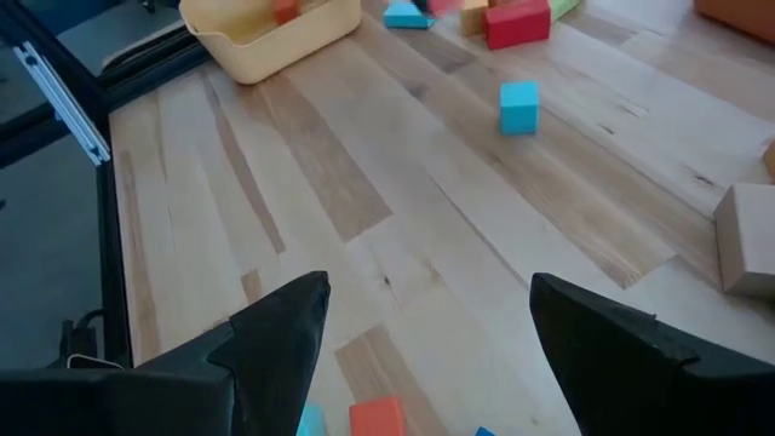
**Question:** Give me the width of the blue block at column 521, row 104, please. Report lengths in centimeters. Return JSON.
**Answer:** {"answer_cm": 3.1}

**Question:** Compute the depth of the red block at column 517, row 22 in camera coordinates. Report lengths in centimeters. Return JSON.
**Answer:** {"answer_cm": 39.2}

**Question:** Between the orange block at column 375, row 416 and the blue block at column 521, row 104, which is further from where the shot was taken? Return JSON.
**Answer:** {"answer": "blue block"}

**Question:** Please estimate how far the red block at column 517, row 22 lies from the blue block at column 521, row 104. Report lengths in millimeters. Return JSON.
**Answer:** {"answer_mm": 131}

